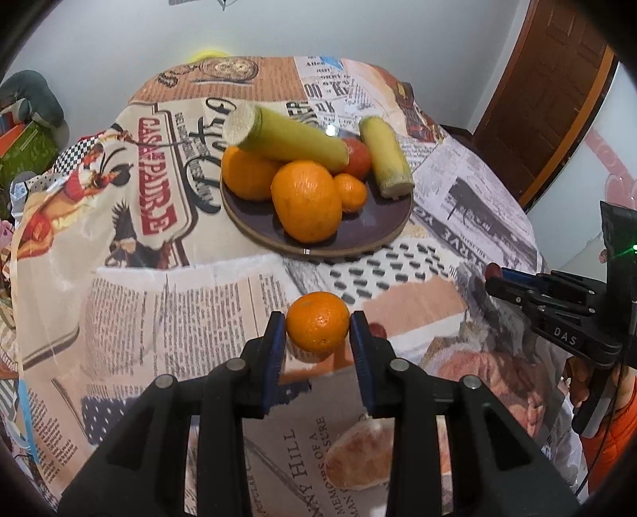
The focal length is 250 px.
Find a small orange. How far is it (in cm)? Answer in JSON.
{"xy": [317, 320], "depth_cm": 11.6}
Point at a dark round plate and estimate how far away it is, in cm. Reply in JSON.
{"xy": [381, 219], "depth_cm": 22.4}
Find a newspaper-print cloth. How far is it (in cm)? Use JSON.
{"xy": [135, 277], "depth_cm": 15.9}
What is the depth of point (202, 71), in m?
0.34
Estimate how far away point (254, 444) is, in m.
0.11
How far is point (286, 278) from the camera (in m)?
0.18
